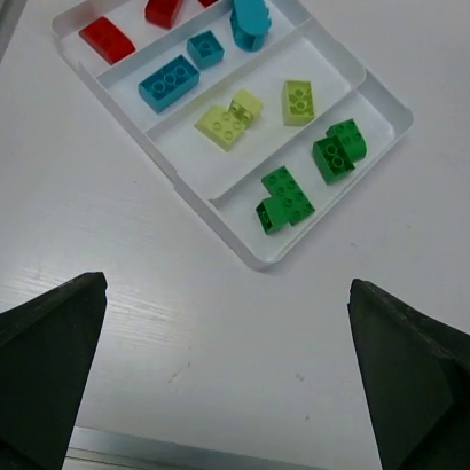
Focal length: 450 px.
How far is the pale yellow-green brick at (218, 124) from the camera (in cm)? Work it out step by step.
Real size ≈ 4.5 cm
Opposite edges: (205, 113), (236, 139)
Size in pixels = √((236 − 205)² + (139 − 113)²) = 40 px
Distance = focal length × real size ÷ size in pixels = 450 × 4.5 ÷ 40 = 50.6 cm
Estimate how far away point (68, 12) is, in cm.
48.3
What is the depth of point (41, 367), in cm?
10.5
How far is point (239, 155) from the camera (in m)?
0.511
